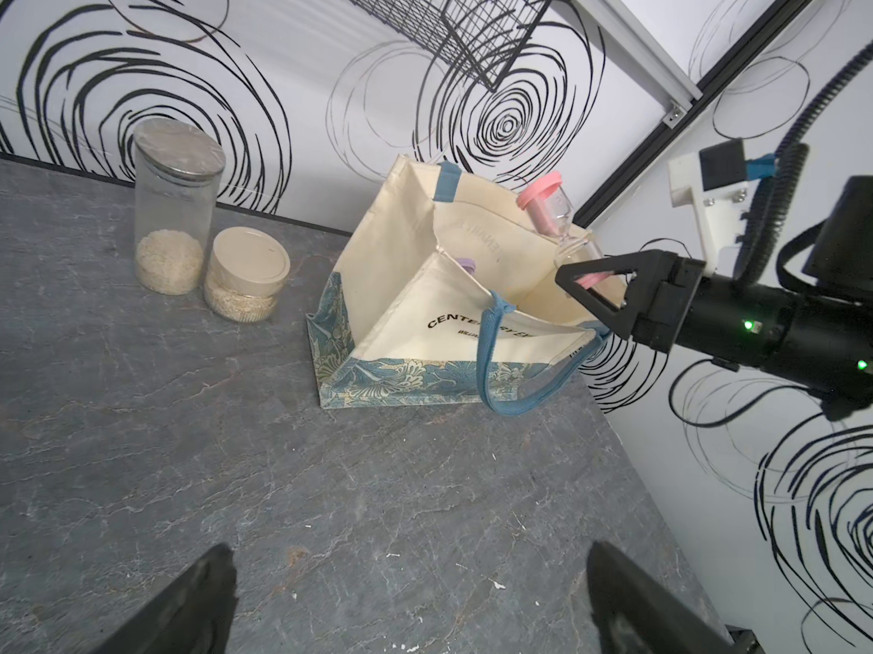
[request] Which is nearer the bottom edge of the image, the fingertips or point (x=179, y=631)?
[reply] Point (x=179, y=631).
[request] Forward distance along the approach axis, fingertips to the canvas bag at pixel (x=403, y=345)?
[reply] 293 mm.
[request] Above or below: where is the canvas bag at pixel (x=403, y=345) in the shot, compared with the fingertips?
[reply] Above.
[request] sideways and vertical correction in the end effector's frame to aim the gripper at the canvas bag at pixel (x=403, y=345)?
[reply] Left 6 mm, down 97 mm.
